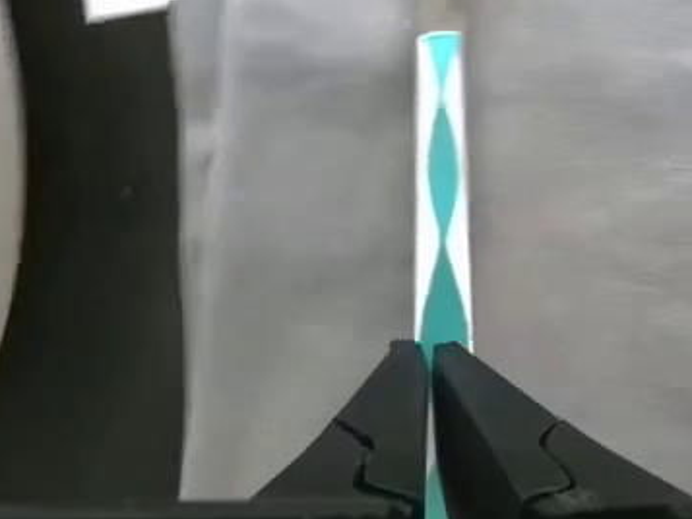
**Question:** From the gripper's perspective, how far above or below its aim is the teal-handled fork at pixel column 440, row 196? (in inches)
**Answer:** up by 1.1

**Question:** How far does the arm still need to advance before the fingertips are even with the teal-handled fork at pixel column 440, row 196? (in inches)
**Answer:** 0.6

